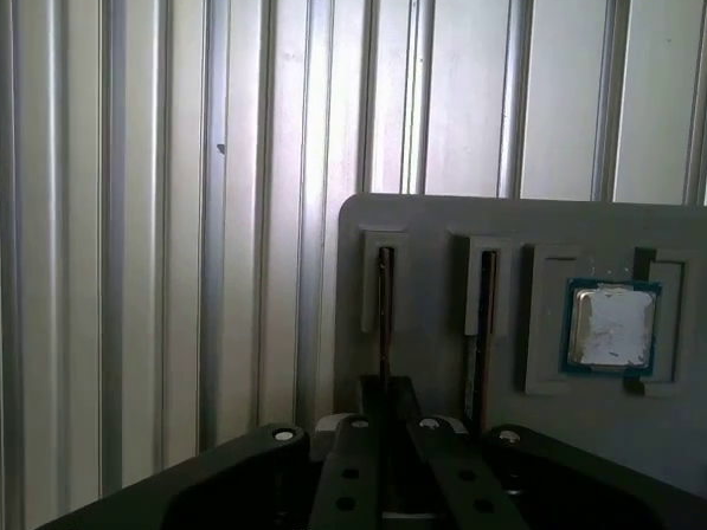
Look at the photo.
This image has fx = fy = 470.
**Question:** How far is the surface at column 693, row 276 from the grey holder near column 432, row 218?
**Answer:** Straight line: 4 inches.

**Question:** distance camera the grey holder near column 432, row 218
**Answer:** 7 inches from the camera.

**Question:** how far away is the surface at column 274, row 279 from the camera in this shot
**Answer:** Somewhere near 7 inches.

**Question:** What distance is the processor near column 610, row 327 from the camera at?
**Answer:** It's roughly 7 inches from the lens.

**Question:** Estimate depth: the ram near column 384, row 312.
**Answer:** Around 7 inches.

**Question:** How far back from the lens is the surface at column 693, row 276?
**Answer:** 7 inches from the camera.

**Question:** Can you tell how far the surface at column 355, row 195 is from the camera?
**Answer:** Roughly 7 inches from the viewpoint.

